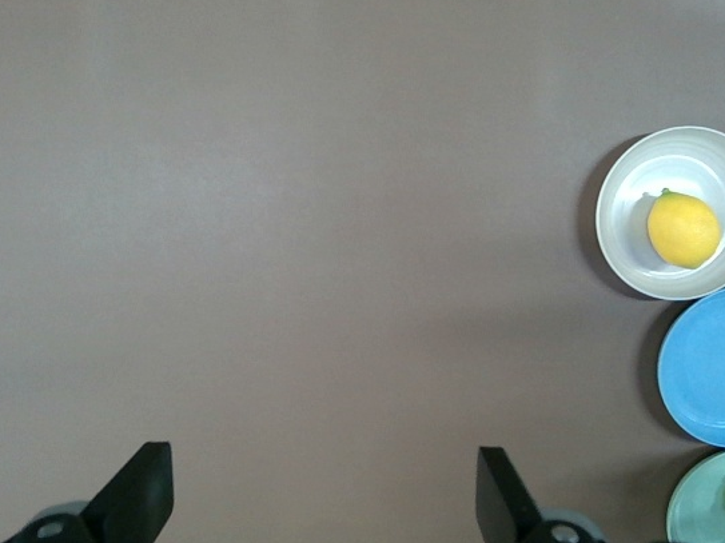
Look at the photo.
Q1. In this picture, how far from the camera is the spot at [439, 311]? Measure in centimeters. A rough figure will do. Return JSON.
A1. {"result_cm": 62}

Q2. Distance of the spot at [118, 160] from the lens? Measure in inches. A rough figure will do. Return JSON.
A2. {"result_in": 24}

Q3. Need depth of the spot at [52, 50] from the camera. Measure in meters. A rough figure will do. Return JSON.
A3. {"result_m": 0.59}

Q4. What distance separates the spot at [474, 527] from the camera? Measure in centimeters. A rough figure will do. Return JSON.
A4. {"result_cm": 65}

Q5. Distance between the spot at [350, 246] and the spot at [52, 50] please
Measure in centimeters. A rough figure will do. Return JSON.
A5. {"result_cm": 41}

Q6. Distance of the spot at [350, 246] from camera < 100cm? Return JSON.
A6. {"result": true}

